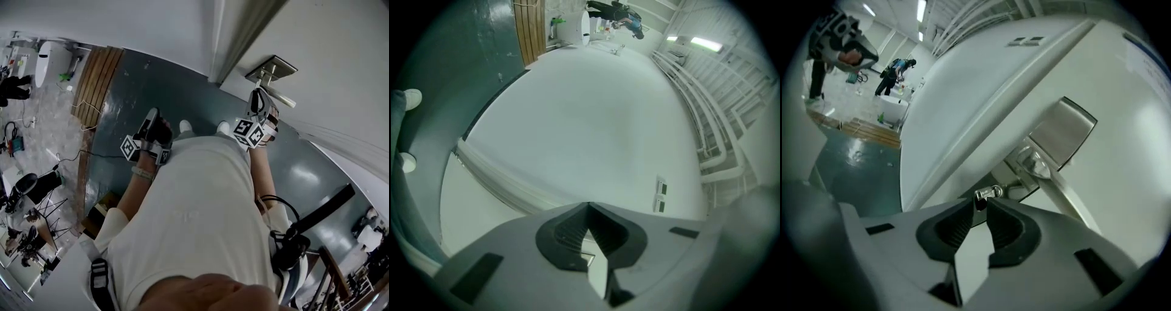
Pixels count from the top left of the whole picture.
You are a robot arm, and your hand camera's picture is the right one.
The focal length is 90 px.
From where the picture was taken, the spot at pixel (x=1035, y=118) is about 14.9 cm away.
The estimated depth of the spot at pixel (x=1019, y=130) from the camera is 16.4 cm.
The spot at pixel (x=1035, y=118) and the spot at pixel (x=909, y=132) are 133.0 cm apart.
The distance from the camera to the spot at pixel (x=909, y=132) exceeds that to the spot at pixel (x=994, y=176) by 85.9 cm.
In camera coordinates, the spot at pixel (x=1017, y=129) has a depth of 16.6 cm.
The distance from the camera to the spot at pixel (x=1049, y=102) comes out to 13.6 cm.
